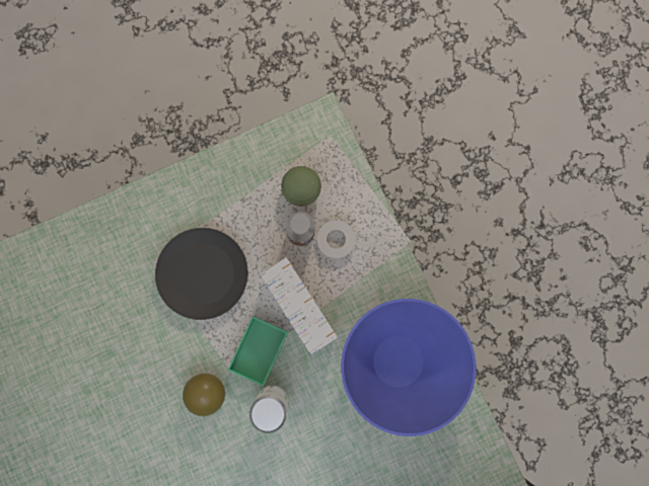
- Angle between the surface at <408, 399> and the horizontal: 56 degrees
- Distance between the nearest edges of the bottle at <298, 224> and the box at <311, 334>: 3.2 centimetres
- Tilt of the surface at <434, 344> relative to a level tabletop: 56 degrees
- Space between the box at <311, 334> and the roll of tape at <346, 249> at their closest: 5.6 centimetres
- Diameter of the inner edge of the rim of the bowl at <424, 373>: 19.4 centimetres
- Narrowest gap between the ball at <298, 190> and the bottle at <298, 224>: 1.6 centimetres
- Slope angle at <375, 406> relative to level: 61 degrees
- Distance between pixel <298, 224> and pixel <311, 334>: 16.8 centimetres
